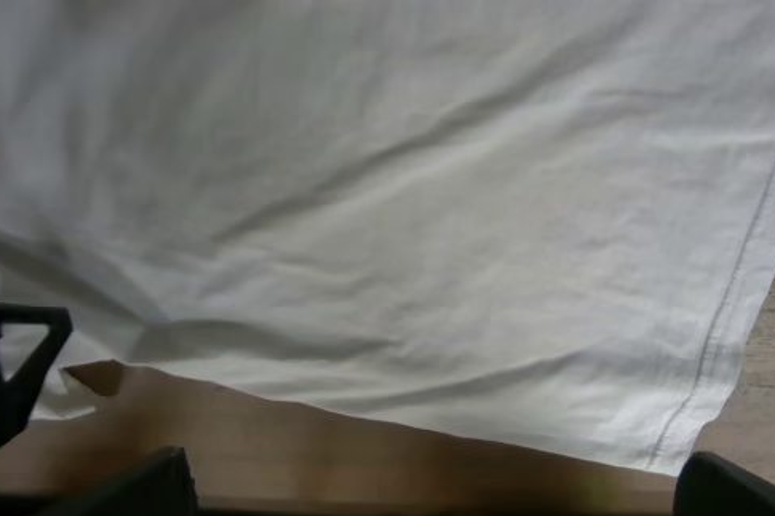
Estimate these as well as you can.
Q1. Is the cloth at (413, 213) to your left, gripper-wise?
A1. Yes.

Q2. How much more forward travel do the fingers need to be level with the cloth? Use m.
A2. 0.197 m.

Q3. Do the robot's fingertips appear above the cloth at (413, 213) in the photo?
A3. No.

